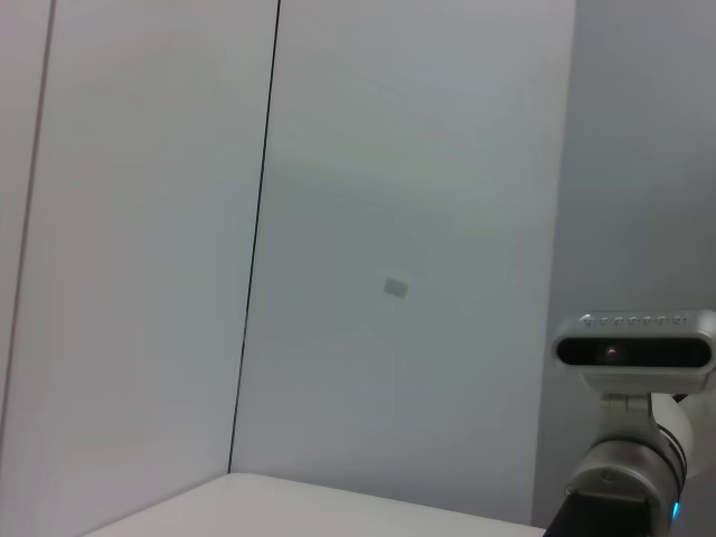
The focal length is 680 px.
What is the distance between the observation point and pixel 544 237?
89.6 cm

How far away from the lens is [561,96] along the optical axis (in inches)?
35.93

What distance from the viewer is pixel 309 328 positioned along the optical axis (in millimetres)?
928

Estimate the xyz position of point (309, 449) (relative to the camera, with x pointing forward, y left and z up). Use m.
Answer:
(0.917, 0.055, -0.239)

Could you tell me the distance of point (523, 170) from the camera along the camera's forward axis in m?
0.912

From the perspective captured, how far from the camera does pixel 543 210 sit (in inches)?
35.50

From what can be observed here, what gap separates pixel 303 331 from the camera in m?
0.929

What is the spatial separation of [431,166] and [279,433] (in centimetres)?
41.9

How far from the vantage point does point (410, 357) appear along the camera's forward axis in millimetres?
900

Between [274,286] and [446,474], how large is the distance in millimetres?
337

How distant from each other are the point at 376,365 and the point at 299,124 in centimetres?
35.5

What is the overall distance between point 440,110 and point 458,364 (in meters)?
0.346

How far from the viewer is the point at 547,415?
870mm

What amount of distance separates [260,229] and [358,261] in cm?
14.7

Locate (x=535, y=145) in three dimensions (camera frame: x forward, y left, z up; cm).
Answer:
(91.4, -24.7, 16.8)

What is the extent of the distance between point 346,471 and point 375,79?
53.8 cm

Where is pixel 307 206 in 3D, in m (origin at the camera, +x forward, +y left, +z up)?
(0.948, 0.061, 0.091)

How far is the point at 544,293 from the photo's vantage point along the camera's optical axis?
88.6 centimetres
